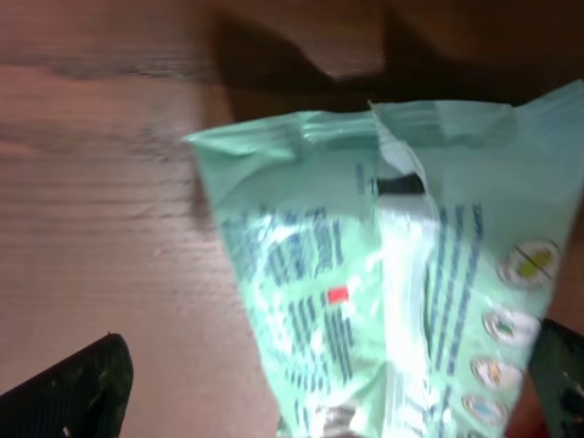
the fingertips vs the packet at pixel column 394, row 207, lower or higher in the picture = Lower.
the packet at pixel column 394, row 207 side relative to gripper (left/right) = Right.
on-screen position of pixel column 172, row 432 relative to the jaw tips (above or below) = Below.
